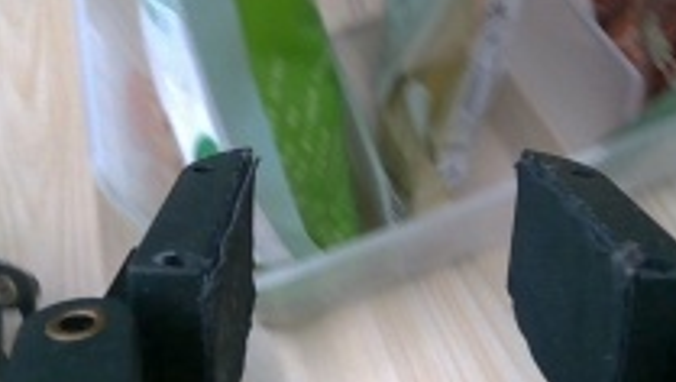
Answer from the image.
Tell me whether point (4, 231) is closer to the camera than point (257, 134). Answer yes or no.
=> No
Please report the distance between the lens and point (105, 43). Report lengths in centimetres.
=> 22.5
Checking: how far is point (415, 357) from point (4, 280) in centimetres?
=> 13.1
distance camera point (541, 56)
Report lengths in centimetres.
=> 28.7
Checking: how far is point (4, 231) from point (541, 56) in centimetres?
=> 23.7
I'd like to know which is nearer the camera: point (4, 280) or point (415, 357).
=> point (4, 280)
